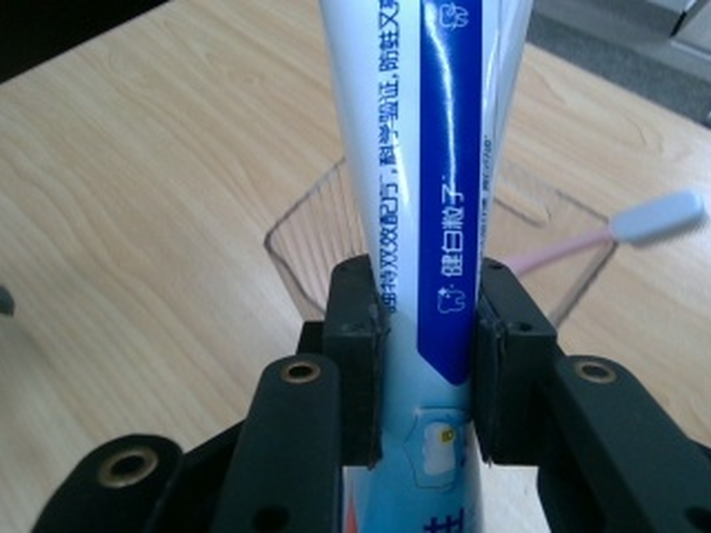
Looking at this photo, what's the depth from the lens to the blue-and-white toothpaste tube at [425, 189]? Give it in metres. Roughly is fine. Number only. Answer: 0.08
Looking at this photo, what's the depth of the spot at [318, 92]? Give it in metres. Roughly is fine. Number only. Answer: 0.40
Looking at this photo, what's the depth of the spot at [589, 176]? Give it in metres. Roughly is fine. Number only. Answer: 0.33
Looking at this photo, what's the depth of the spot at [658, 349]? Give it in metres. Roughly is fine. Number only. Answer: 0.26
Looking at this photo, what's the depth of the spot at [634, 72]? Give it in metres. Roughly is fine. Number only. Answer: 1.30
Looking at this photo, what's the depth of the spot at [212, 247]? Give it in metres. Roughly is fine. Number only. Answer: 0.33
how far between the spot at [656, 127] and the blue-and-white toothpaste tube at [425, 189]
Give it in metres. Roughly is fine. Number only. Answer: 0.36
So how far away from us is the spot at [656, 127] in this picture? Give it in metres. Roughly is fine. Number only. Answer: 0.35
